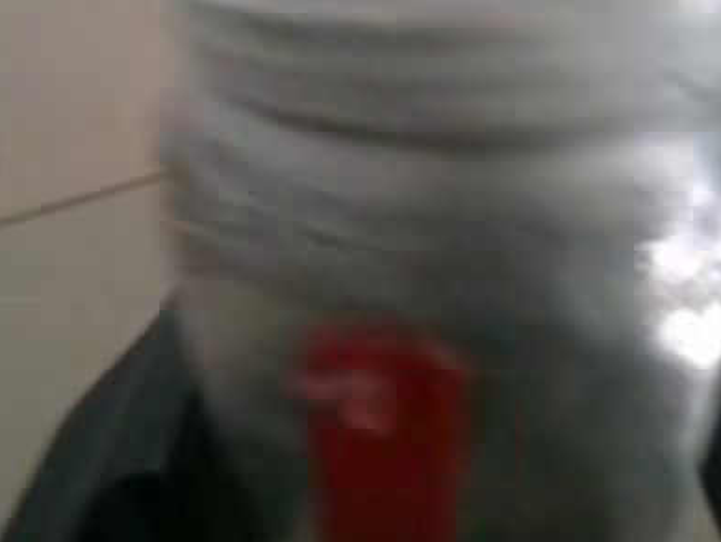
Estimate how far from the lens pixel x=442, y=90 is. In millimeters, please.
64 mm
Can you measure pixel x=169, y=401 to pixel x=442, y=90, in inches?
1.4 in
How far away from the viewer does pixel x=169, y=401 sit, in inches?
2.6 in
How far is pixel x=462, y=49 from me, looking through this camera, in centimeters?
6.2 cm
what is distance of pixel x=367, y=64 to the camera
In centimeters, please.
5.7 cm
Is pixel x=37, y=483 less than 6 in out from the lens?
yes
